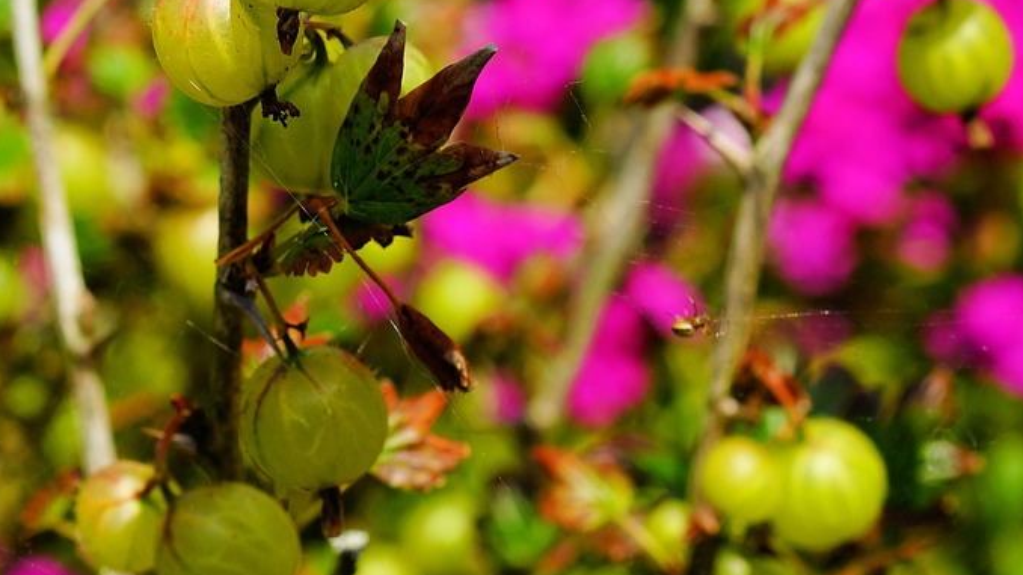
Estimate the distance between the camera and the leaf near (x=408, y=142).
Roughly 25 cm.
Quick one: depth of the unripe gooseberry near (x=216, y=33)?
Roughly 24 cm.
